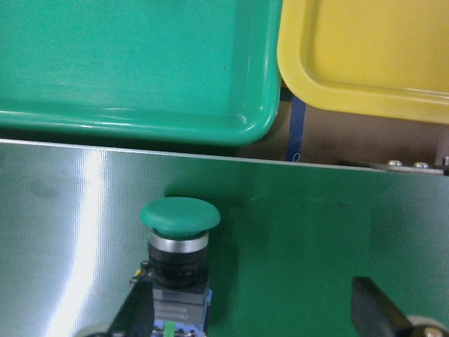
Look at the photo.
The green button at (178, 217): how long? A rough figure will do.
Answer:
About 4 centimeters.
